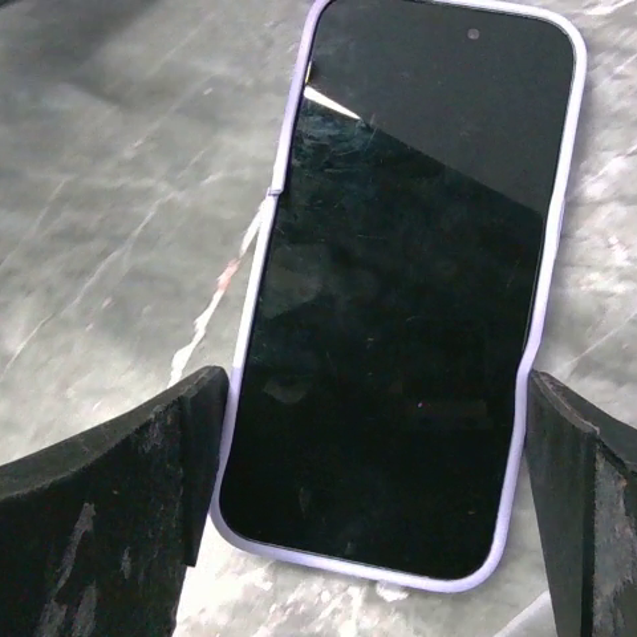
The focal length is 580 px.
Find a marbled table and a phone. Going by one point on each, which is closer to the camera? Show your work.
Marbled table: at (28, 239), depth ≈ 18.3 cm
Phone: at (398, 293), depth ≈ 15.3 cm
Compare the depths: 15.3 < 18.3
Closer to the camera: phone
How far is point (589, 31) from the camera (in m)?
0.161
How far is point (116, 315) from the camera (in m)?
0.175
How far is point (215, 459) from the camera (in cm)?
13.2
